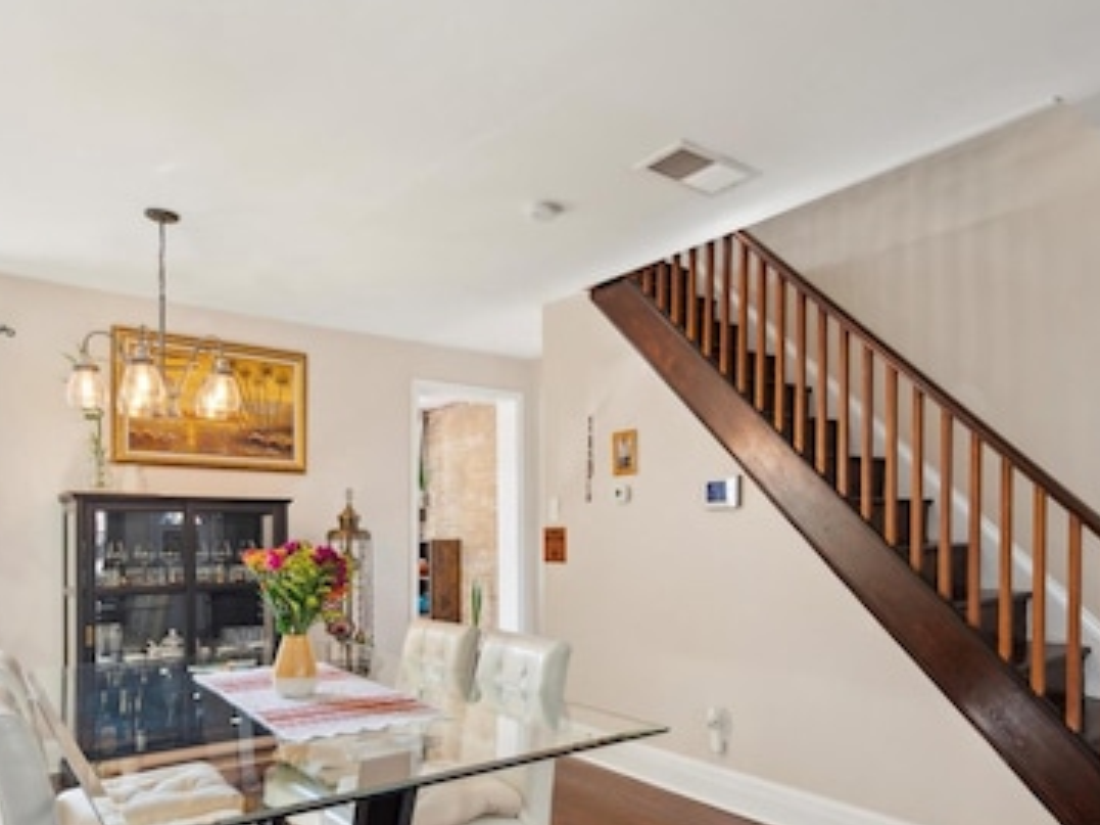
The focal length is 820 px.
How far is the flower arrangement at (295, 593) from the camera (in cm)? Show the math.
Endpoints: (242, 561), (349, 562)
True span ~ 31.9 cm
Span in the image = sqrt((349 - 242)**2 + (562 - 561)**2) = 107 px
Distance = focal length * true span / span in the image = 820 * 31.9 / 107 = 244.5 cm
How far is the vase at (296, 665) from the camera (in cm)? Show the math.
Endpoints: (296, 633), (296, 698)
True span ~ 20.3 cm
Span in the image = 698 - 633 = 65 px
Distance = focal length * true span / span in the image = 820 * 20.3 / 65 = 256.1 cm
